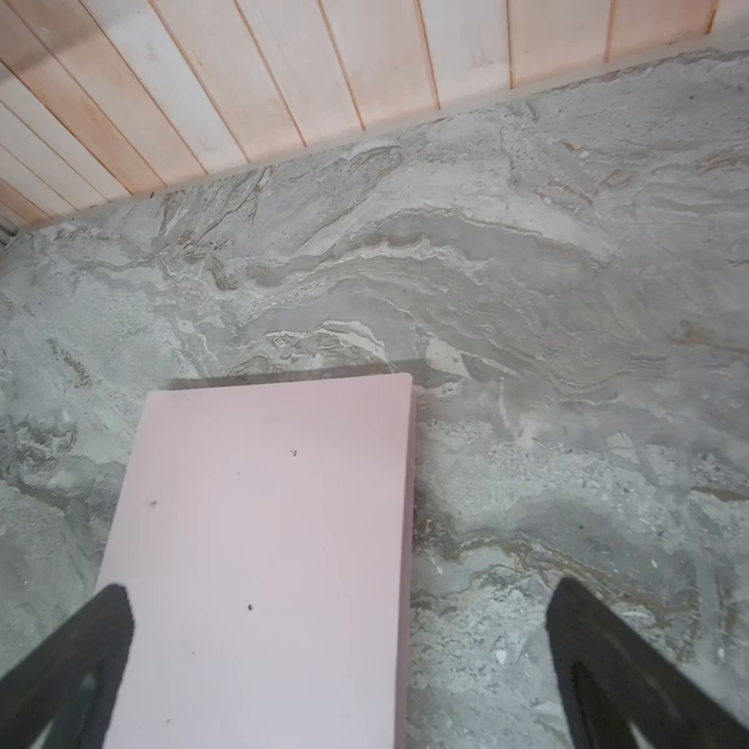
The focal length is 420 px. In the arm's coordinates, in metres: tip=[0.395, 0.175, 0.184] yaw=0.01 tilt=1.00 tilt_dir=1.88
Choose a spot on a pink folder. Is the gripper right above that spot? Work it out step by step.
Pink folder: pixel (258, 547)
Where the gripper would land: (454, 597)
Offset right in the picture ~ -0.123 m
Offset up in the picture ~ 0.028 m
Picture right, in the arm's axes = (cos(yaw), sin(yaw)) = (cos(0.01), sin(0.01)) = (1.000, 0.010)
Picture up, in the arm's axes = (-sin(yaw), cos(yaw)) = (-0.010, 1.000)
Move = offset right * picture right + offset up * picture up = -0.123 * (1.000, 0.010) + 0.028 * (-0.010, 1.000) = (-0.123, 0.027) m
New position = tip + move = (0.395, 0.175) + (-0.123, 0.027) = (0.272, 0.202) m
Length of the move = sqrt((-0.123)**2 + 0.027**2) = 0.126 m
Lined up (within 0.02 m)? 0.126 >= 0.02, so no
